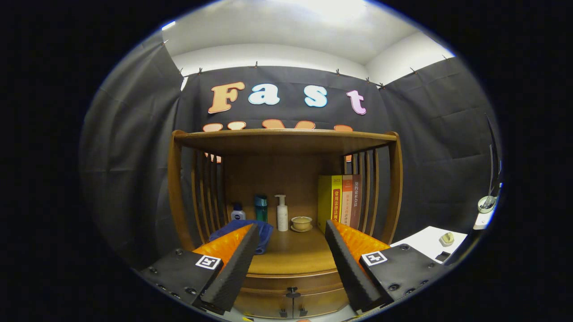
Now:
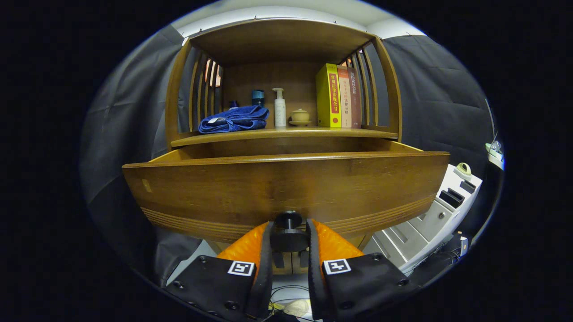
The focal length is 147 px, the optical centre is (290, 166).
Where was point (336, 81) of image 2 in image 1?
[339, 195]
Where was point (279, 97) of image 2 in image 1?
[282, 204]
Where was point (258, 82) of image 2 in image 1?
[260, 181]
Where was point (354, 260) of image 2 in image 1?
on the gripper
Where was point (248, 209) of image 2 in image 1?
out of view
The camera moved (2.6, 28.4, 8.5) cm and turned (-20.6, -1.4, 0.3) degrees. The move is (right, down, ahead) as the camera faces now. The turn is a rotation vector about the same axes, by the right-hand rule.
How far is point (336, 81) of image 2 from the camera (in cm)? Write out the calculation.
Match in image 1: (339, 195)
Lens distortion: too large to triangulate
Depth ≈ 40.6 cm
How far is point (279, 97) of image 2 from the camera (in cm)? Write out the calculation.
Match in image 1: (282, 204)
Lens distortion: too large to triangulate
Depth ≈ 54.4 cm
